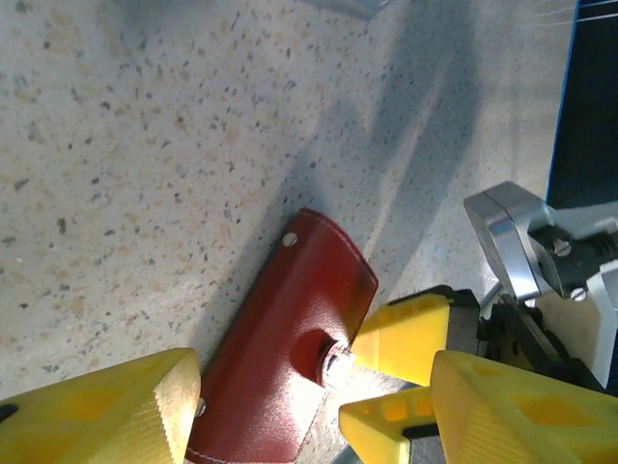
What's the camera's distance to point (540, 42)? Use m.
0.411 metres.
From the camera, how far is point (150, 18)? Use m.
0.110 metres.
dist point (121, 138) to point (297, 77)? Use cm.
7.9 centimetres.
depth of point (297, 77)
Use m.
0.158 metres.
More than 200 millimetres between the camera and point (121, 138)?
No.
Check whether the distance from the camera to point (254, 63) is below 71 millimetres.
No.
